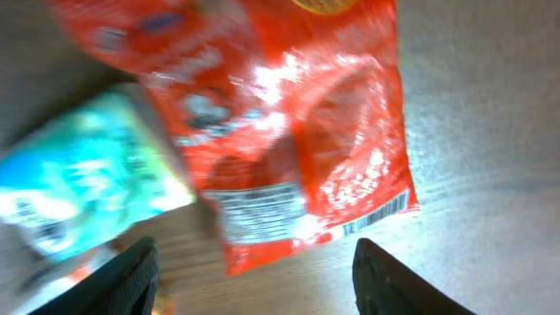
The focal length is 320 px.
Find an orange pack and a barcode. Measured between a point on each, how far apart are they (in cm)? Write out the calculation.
Orange pack: at (262, 55), depth ≈ 10.3 cm
Barcode: at (397, 205), depth ≈ 15.1 cm
Offset in the image plane ≈ 8.9 cm
Depth offset = 15.1 - 10.3 = 4.8 cm
Distance = √(offset in the image plane² + depth offset²) = √(8.9² + 4.8²) = 10.1 cm
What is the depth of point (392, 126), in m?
0.13
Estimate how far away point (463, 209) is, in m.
0.20
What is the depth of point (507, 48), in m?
0.15
